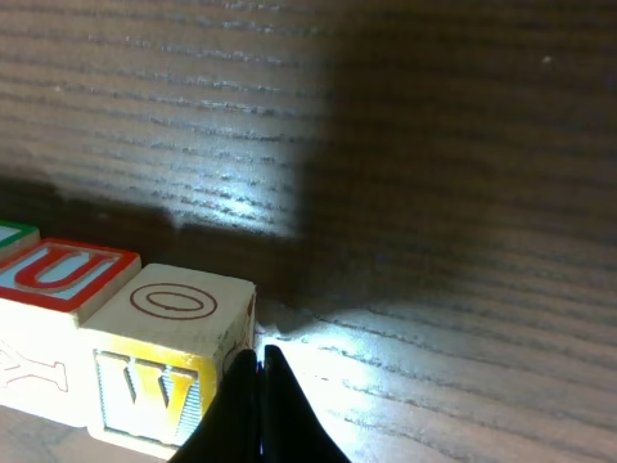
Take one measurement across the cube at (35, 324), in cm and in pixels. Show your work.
Real size: about 4.1 cm
Endpoints: (10, 405), (61, 241)
Apparent size = sqrt((61 - 10)^2 + (405 - 241)^2) = 172 px
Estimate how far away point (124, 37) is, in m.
0.088
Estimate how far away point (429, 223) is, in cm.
8.6
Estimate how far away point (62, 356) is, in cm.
8.8
